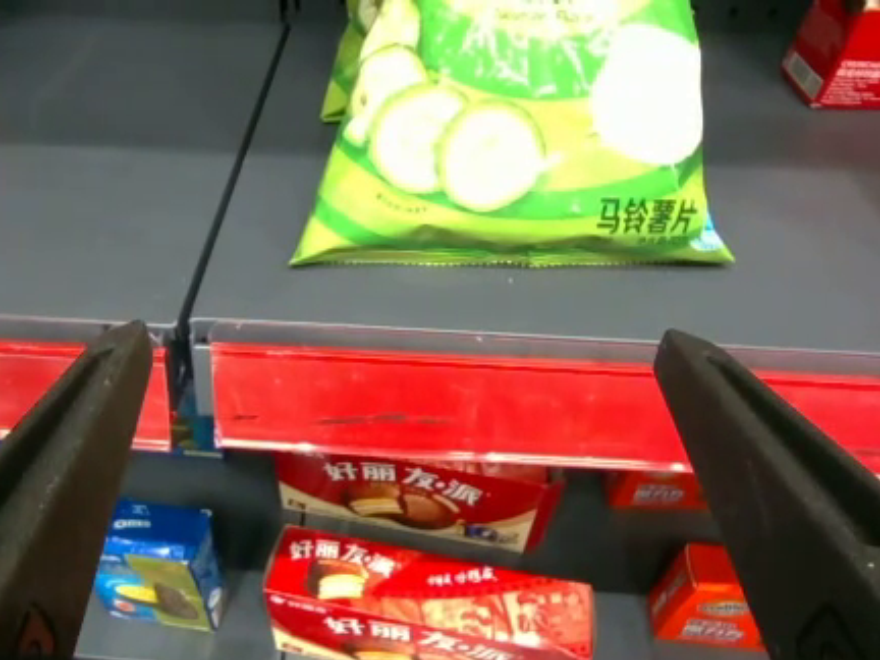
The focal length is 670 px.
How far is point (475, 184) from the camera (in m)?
0.245
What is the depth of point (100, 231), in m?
0.295
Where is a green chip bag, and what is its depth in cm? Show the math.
Position in the image: (516, 159)
Edges: (339, 133), (701, 133)
Apparent size = 701 - 339 = 362 px
Physical size ~ 13.3 cm
Depth = focal length * physical size / apparent size = 670 * 13.3 / 362 = 24.6 cm
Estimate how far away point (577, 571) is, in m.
0.623
